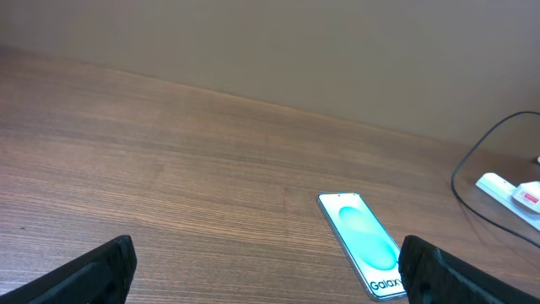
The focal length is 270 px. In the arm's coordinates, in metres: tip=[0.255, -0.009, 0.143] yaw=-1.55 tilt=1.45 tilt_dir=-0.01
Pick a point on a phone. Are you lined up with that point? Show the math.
Phone: pixel (368, 244)
Spot straight below the gripper: below the image
Gap right in the image ≈ 0.155 m
Gap up in the image ≈ 0.148 m
Image right, in the arm's axes = (cos(yaw), sin(yaw)) = (cos(-1.55), sin(-1.55)) = (0.021, -1.000)
Image up, in the arm's axes = (-sin(yaw), cos(yaw)) = (1.000, 0.021)
Move = gap right × image right + gap up × image up = 0.155 × (0.021, -1.000) + 0.148 × (1.000, 0.021) = (0.151, -0.152) m
Target = tip + move = (0.255, -0.009) + (0.151, -0.152) = (0.406, -0.161) m
Distance to move = √(0.151² + (-0.152)²) = 0.214 m
Lined up (within 0.02 m)? 0.214 ≥ 0.02, so no
